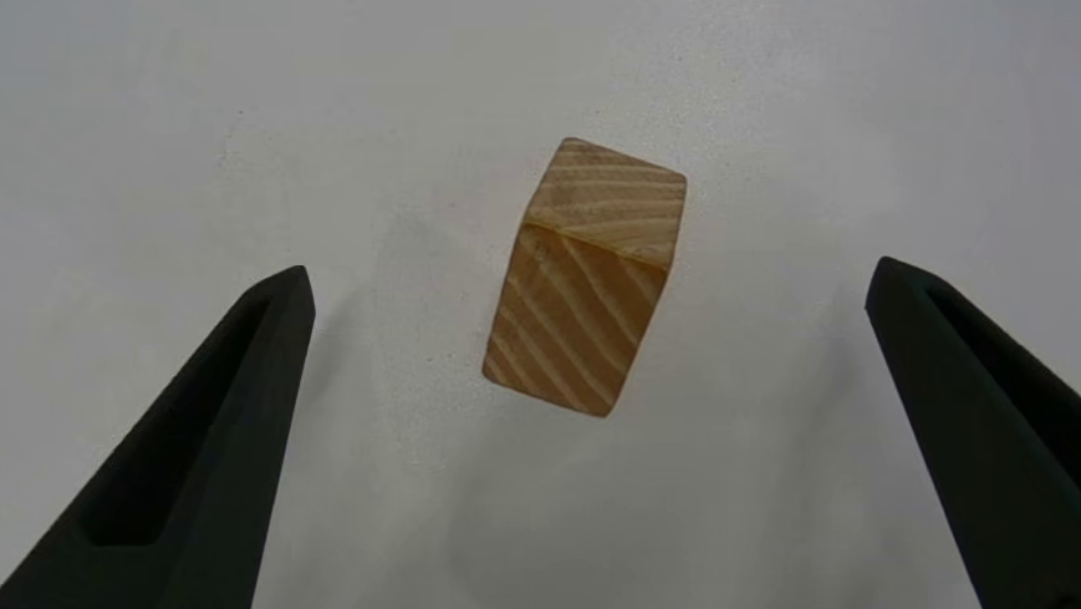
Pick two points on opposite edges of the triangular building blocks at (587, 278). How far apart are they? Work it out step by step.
True size ~ 2.5 cm
Endpoints: (512, 253), (658, 302)
Size in the image = sqrt((658 - 512)**2 + (302 - 253)**2) = 154 px
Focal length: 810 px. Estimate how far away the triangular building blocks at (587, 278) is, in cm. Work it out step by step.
Distance = focal length * true size / size in the image = 810 * 2.5 / 154 = 13.1 cm
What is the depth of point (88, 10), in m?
0.159
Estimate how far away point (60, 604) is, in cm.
6.9
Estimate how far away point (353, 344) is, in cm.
15.0
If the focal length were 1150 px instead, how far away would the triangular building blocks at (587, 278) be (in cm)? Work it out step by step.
Distance = focal length * true size / size in the image = 1150 * 2.5 / 154 = 18.7 cm
